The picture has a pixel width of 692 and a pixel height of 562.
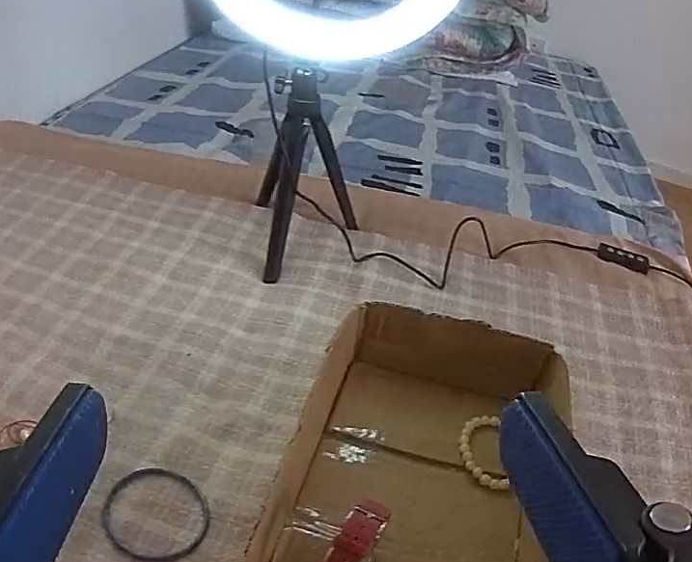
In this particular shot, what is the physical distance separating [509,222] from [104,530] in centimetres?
56.1

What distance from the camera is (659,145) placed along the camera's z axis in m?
1.646

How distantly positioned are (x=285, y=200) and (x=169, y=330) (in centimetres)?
16.8

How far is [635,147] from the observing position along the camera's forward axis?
41.29 inches

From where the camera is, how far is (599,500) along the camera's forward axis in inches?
3.26

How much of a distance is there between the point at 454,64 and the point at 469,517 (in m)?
1.049

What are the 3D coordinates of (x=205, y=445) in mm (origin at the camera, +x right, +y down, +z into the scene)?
(-99, 120, 409)

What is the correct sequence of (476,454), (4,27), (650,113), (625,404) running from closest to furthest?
1. (476,454)
2. (625,404)
3. (4,27)
4. (650,113)

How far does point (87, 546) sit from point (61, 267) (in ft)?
0.992

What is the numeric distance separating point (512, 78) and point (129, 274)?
1.036 metres

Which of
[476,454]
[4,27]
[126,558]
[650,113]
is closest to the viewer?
[126,558]

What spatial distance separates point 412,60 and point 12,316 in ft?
3.316

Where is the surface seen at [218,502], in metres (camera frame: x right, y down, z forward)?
(-0.083, 0.150, 0.374)

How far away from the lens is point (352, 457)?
41.2 cm

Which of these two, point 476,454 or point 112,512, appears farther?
point 476,454

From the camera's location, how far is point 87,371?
445 millimetres

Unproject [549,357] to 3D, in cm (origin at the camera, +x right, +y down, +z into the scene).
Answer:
(15.8, 6.1, 44.2)

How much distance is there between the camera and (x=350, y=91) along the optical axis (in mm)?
1060

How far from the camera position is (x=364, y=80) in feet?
3.712

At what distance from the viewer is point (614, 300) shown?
0.605 metres

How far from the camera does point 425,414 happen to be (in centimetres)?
44.8

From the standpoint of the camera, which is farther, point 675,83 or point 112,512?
point 675,83

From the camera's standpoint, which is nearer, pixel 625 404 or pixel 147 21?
pixel 625 404
